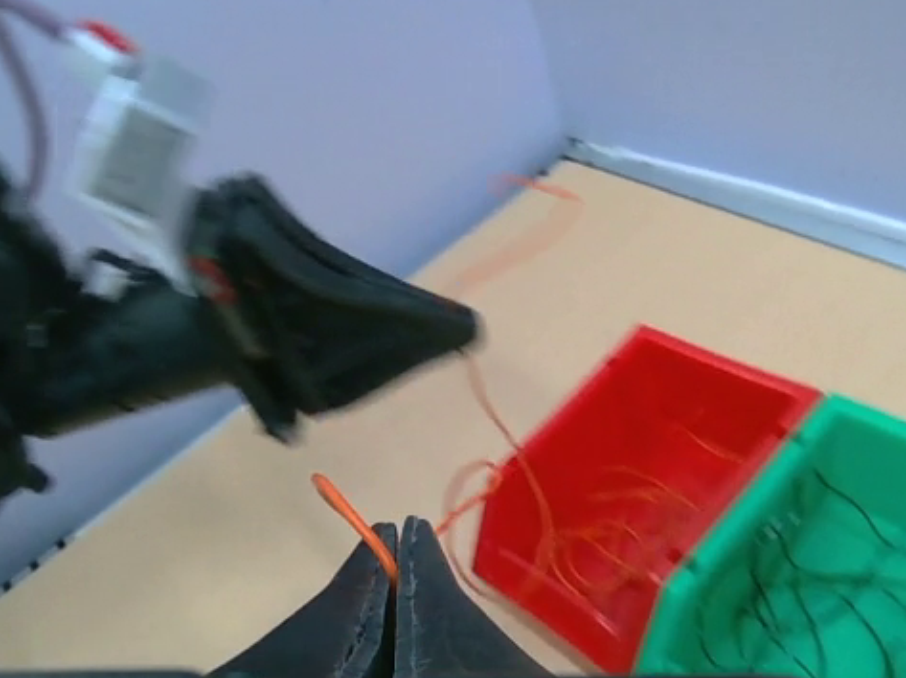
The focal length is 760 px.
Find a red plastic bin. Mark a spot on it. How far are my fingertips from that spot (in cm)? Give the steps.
Where the fingertips would meet: pixel (402, 538), depth ~ 14.9 cm
Red plastic bin: pixel (661, 439), depth ~ 48.9 cm
Ahead = object depth - fingertip depth = 48.9 - 14.9 = 34.0 cm
Right of the fingertips ~ 15.5 cm
Down from the fingertips ~ -2.0 cm
Distance = sqrt(ahead**2 + right**2 + down**2) = sqrt(34.0**2 + 15.5**2 + (-2.0)**2) = 37.4 cm
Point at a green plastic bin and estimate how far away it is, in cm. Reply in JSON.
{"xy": [870, 573], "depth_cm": 39.2}
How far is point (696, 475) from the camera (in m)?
0.465
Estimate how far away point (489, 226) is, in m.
0.734
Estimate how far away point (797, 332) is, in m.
0.519
